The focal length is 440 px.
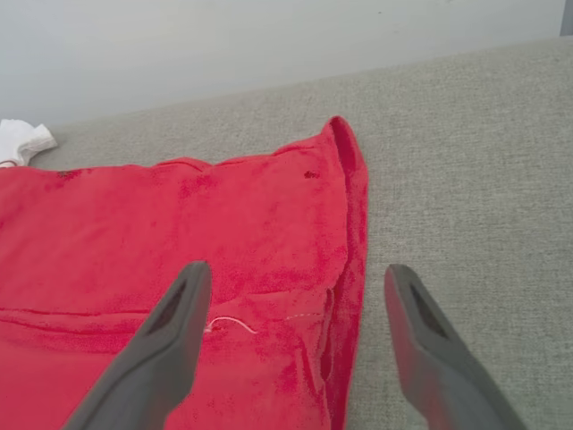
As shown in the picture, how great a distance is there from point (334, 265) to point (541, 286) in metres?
0.09

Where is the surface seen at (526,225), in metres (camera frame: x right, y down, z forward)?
(0.107, 0.005, 0.195)

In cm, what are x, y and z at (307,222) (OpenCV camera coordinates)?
(1.1, 0.3, 22.6)

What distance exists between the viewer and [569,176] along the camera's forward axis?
0.20 meters

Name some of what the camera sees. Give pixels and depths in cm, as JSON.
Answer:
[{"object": "garment", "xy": [96, 263], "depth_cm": 25.6}]

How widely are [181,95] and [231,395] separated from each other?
0.42 metres

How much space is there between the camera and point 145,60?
0.50 m

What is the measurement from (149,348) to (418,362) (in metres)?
0.05

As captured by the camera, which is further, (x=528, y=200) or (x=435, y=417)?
(x=528, y=200)

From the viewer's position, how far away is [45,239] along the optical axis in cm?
28.3

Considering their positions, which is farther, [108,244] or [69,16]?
[69,16]

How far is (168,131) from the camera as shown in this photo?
0.34m

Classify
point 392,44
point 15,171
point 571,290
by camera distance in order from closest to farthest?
point 571,290 < point 15,171 < point 392,44

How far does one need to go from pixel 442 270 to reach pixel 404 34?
1.059 feet

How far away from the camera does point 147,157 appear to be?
316mm

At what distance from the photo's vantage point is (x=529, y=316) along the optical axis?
17.0 centimetres

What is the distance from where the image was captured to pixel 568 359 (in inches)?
6.19

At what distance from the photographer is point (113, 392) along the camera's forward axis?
7.0cm
